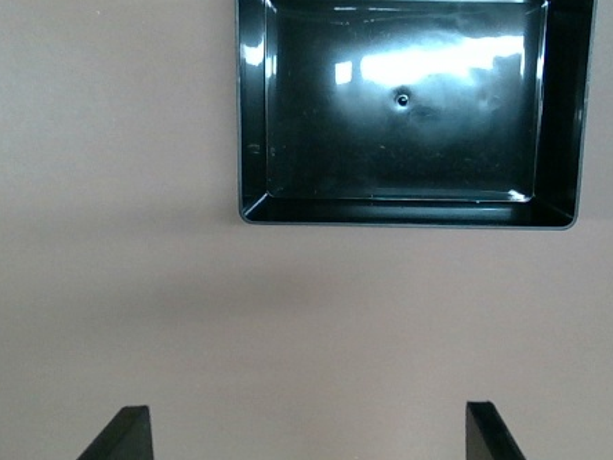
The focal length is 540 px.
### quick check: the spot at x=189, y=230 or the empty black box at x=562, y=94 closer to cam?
empty black box at x=562, y=94

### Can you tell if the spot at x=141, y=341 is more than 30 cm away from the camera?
yes

